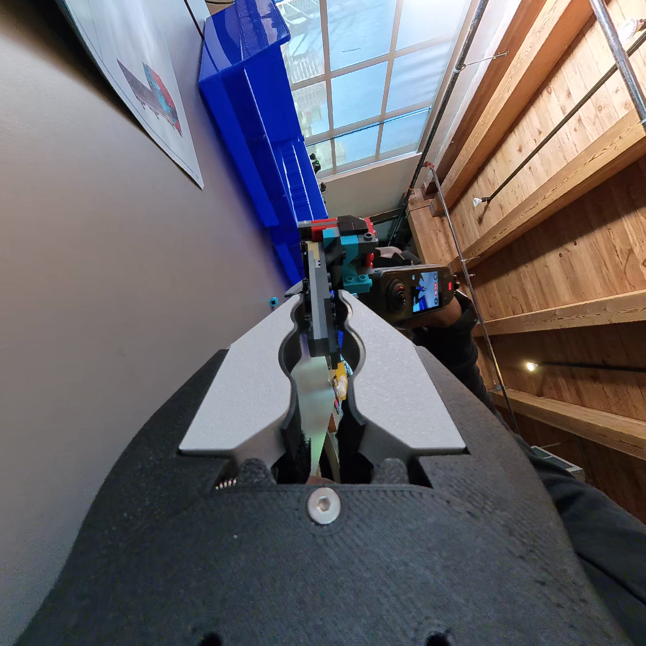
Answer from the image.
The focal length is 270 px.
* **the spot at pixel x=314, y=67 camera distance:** 271 cm
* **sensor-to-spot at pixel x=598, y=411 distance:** 299 cm
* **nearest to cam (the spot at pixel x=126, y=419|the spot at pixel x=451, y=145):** the spot at pixel x=126, y=419
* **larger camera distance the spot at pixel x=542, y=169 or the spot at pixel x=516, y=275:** the spot at pixel x=516, y=275
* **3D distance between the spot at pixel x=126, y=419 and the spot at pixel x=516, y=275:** 457 cm
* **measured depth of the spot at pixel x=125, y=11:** 16 cm
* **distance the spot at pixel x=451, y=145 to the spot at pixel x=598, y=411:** 386 cm
